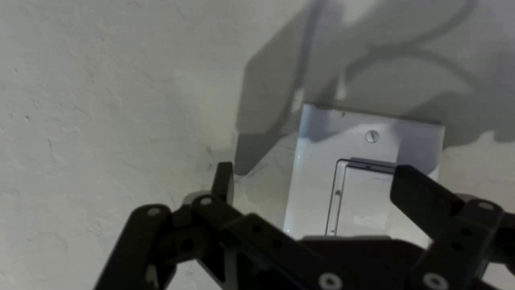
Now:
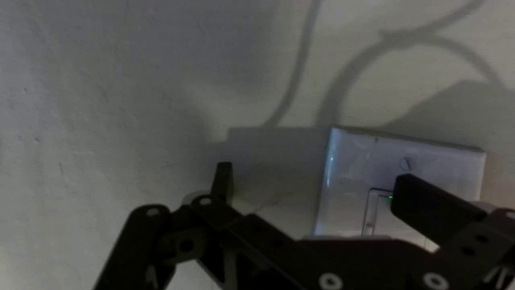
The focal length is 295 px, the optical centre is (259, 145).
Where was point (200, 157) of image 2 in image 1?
[180, 133]
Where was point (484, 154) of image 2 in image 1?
[443, 127]
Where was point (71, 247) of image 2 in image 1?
[59, 219]
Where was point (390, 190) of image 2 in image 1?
[357, 161]
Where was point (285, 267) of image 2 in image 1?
on the gripper
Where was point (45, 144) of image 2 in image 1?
[35, 122]
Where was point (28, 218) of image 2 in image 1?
[18, 192]
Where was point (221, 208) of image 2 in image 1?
on the gripper
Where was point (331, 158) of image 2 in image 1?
[302, 133]
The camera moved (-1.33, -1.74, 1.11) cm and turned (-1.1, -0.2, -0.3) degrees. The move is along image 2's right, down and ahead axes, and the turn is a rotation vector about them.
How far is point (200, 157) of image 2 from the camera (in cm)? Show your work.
Match in image 1: (180, 133)
Lens distortion: small
Corrected for the turn = (180, 133) rotated by (1.1, 0.2, 0.3) degrees = (181, 127)
Shift in y = 127 − 157 = -30 px
Pixels from centre = 127 − 145 = -18 px
Depth = (focal length × move down − pixels from centre × move ahead) / shift = (295 × (-1.74) − (-18) × 1.11) / (-30) = (-513.3 − (-19.98)) / (-30) = -493.32 / (-30) = 16.4 cm
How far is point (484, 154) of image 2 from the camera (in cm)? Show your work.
Match in image 1: (443, 127)
Lens distortion: small
Corrected for the turn = (443, 127) rotated by (1.1, 0.2, 0.3) degrees = (445, 122)
Shift in x = 445 − 484 = -39 px
Pixels from centre = 445 − 259 = 186 px
Depth = (focal length × move right − pixels from centre × move ahead) / shift = (295 × (-1.33) − 186 × 1.11) / (-39) = (-392.35 − 206.46) / (-39) = -598.81 / (-39) = 15.4 cm
